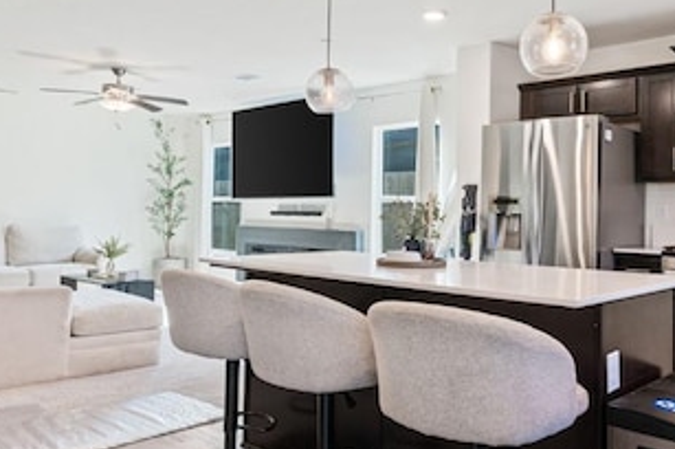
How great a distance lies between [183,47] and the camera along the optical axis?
576 cm

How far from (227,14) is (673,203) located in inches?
135

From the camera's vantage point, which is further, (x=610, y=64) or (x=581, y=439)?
(x=610, y=64)

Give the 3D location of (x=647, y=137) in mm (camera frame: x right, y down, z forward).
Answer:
(2179, -610, 4540)

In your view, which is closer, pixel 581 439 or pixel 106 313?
pixel 581 439

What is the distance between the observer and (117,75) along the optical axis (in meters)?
6.64

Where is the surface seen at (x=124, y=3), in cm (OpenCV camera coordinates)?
(-136, -144, 459)

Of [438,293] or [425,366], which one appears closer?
[425,366]

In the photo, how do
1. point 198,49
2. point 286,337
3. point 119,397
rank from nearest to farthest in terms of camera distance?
point 286,337
point 119,397
point 198,49

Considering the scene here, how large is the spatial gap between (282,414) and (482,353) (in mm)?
1767

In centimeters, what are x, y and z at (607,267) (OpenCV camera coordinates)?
(181, 29, 435)

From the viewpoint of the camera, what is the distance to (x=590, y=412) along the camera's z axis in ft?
6.56

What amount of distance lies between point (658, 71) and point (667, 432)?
3378 millimetres

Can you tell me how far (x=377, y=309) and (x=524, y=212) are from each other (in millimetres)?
2988

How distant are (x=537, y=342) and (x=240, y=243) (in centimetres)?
744

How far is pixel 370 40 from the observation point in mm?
5272

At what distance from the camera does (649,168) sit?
4.54 metres

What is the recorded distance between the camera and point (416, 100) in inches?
271

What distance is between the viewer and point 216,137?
9.79 m

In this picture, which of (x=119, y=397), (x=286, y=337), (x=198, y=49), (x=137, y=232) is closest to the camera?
(x=286, y=337)

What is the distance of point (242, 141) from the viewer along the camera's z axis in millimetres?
8476

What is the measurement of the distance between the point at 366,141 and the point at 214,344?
4.83 meters

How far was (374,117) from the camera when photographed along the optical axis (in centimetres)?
730
